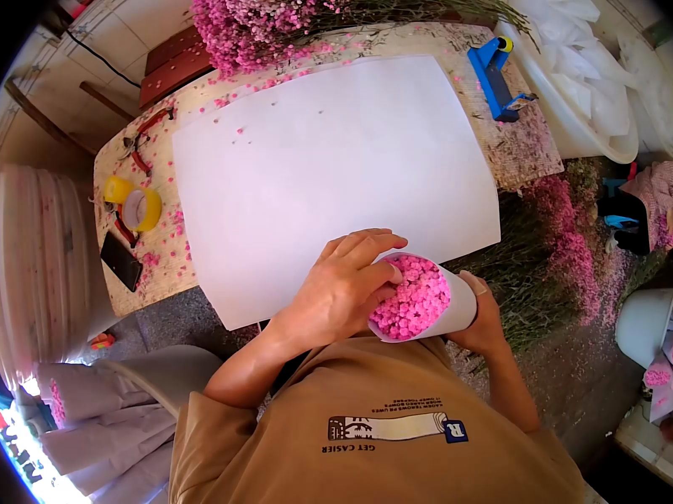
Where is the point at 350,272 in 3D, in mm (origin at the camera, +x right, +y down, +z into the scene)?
(14, 20, 250)

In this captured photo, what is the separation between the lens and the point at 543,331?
98.2cm

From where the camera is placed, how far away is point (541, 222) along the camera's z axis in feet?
3.012

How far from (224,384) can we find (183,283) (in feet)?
0.846

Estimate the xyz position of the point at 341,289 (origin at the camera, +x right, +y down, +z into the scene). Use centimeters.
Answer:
(0.4, 3.5, 24.0)

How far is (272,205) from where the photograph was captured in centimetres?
44.2

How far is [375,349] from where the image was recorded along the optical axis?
13.56 inches

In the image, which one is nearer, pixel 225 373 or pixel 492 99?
pixel 225 373

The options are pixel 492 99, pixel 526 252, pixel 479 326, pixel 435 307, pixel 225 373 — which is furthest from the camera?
pixel 526 252

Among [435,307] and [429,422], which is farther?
[435,307]

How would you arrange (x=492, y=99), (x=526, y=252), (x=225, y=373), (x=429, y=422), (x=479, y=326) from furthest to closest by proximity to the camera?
(x=526, y=252) > (x=492, y=99) > (x=479, y=326) > (x=225, y=373) > (x=429, y=422)

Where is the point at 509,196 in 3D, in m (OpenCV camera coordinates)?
(0.759, -0.255, 0.943)

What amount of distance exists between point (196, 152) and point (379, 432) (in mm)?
551

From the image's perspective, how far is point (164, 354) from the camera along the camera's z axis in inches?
34.14

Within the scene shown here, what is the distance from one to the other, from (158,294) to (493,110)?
0.842 metres

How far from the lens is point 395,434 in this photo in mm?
197

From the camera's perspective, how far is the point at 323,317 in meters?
0.245

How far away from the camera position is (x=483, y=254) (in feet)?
3.244

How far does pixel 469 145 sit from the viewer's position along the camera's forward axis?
0.438 meters

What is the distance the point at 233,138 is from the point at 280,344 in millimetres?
392

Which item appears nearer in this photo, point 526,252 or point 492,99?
point 492,99

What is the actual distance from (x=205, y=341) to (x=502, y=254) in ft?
4.771

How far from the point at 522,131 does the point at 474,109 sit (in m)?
0.137
